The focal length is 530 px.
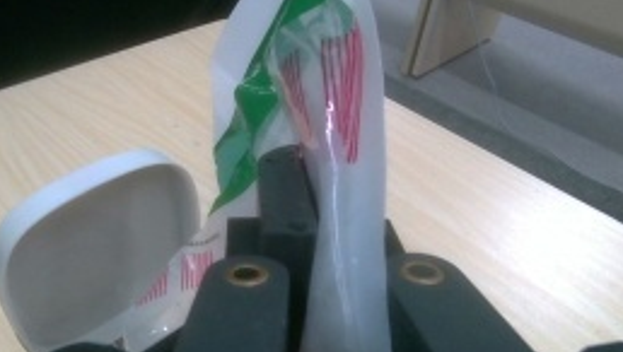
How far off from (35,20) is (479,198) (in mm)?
687

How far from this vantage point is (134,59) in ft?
1.79

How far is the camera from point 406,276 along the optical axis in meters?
0.08

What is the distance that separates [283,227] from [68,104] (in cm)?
45.6

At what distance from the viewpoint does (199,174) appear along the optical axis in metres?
0.43

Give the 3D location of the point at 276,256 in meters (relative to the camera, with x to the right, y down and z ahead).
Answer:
(-0.006, 0.012, 0.082)

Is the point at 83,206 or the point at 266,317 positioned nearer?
the point at 266,317

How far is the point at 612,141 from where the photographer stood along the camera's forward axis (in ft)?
5.97

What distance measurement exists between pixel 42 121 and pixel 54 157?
2.19 inches

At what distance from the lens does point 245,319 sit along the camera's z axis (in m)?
0.06

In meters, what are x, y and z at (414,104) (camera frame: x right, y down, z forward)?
(0.342, -0.243, 1.817)

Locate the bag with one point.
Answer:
[310, 104]

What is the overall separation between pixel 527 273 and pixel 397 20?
6.161ft

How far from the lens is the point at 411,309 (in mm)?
68

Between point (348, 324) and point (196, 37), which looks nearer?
point (348, 324)

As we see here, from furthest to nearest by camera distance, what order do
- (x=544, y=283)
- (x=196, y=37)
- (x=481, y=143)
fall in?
(x=481, y=143), (x=196, y=37), (x=544, y=283)

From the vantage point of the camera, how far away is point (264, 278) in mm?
73

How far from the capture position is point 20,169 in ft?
1.31
